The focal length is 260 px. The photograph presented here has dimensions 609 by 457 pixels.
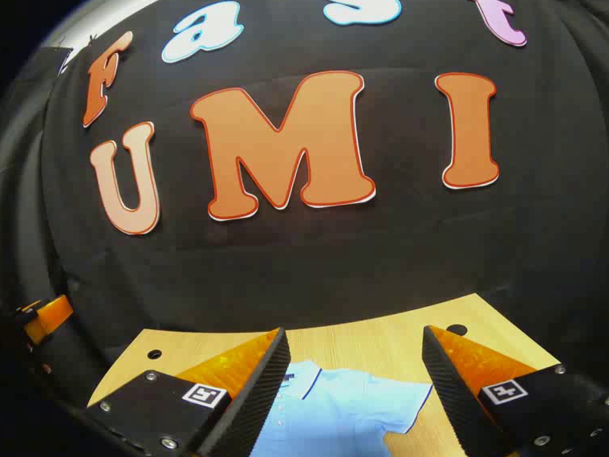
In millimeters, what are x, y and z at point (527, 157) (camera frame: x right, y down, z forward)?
(542, -200, 435)

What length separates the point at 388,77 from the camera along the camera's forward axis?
1.316 feet

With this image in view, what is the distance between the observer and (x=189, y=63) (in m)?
0.41

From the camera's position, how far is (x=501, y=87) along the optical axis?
0.37m

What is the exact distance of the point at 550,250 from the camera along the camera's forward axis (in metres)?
0.53

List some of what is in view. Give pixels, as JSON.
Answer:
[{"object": "shirt", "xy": [333, 422]}]

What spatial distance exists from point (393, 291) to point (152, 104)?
30.76 inches

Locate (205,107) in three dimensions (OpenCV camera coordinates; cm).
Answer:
(-21.4, -27.0, 44.2)

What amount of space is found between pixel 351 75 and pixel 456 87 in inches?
8.97

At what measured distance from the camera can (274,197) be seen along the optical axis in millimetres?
509

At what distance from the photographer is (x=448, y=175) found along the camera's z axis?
473 millimetres

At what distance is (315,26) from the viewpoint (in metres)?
0.37

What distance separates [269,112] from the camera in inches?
17.39

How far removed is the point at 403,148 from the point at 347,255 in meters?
0.28

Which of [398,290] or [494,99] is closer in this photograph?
[494,99]

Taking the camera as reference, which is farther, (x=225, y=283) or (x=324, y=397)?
(x=225, y=283)

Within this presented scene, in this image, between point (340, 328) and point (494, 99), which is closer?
point (494, 99)

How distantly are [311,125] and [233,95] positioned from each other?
0.571ft
